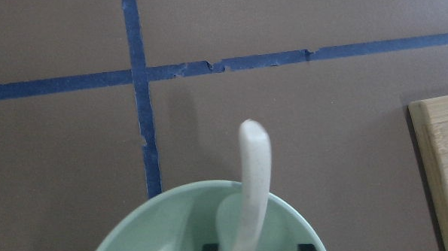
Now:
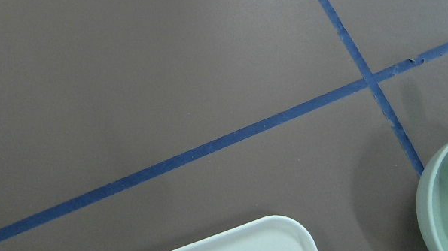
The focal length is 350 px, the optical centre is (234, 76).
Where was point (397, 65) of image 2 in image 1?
[186, 65]
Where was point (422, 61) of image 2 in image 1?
[223, 69]
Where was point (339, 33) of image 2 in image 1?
out of view
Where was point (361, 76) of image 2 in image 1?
[129, 66]
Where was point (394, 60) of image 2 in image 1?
[185, 57]
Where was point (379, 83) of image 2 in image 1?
[151, 83]
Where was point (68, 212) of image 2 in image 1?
out of view
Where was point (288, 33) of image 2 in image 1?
out of view
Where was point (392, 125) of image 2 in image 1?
[144, 144]
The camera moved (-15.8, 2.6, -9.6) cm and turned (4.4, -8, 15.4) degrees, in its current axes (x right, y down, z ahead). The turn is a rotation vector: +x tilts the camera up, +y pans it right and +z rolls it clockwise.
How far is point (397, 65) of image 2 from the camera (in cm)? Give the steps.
In image 1: (186, 65)
Lens distortion: small
Corrected for the turn = (186, 65) rotated by (-4.4, 8, -15.4) degrees = (237, 98)
Shift in x = 237 - 397 = -160 px
Pixels from centre = 237 - 234 = 3 px
Depth = (focal length * move right - pixels from centre * move ahead) / shift = (350 * (-15.8) - 3 * (-9.6)) / (-160) = (-5530 - (-28.8)) / (-160) = -5501.2 / (-160) = 34.4 cm
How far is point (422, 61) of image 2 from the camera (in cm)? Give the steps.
In image 1: (223, 69)
Lens distortion: small
Corrected for the turn = (223, 69) rotated by (-4.4, 8, -15.4) degrees = (274, 92)
Shift in x = 274 - 422 = -148 px
Pixels from centre = 274 - 234 = 40 px
Depth = (focal length * move right - pixels from centre * move ahead) / shift = (350 * (-15.8) - 40 * (-9.6)) / (-148) = (-5530 - (-384)) / (-148) = -5146 / (-148) = 34.8 cm
